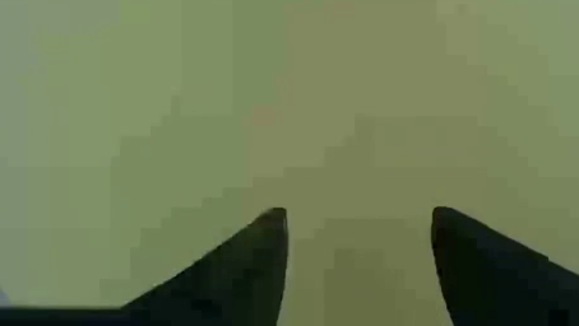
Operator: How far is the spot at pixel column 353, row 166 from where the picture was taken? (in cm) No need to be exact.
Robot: about 15 centimetres
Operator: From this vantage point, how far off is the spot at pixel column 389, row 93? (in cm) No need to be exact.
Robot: about 16 centimetres
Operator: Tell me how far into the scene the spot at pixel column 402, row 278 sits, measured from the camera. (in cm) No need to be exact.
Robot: about 14 centimetres
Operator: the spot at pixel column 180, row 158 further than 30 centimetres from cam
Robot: nope
